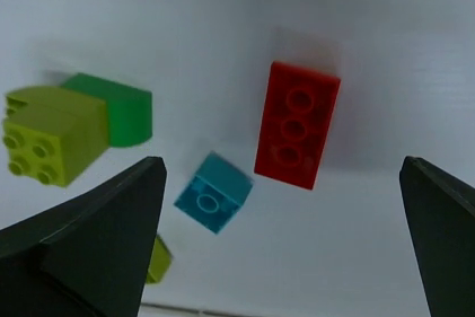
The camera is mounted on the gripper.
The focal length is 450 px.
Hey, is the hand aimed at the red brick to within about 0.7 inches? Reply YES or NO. NO
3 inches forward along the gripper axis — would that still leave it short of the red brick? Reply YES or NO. NO
